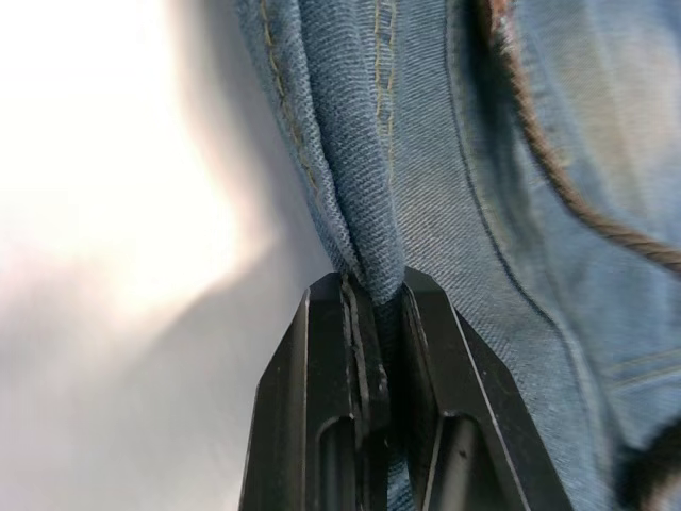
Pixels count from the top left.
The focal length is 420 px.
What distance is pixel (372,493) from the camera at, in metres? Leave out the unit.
0.062
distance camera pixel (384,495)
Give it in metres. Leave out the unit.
0.064
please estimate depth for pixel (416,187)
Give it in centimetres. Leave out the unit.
11.4
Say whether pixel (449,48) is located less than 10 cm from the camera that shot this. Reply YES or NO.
NO.
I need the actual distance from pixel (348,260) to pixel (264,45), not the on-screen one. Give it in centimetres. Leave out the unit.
4.4
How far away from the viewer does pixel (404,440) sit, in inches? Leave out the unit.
2.8
